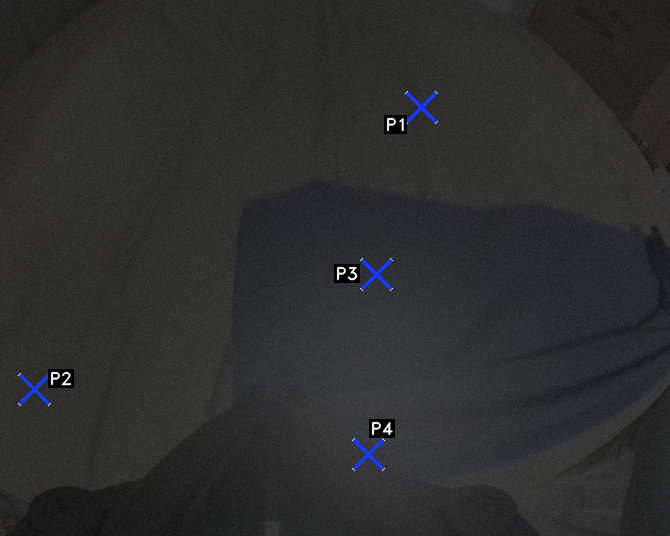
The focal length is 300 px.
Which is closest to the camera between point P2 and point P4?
Point P4

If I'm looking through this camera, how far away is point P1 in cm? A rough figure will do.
~26 cm

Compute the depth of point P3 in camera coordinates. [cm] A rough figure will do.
~18 cm

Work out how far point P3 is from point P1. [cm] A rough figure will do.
~19 cm

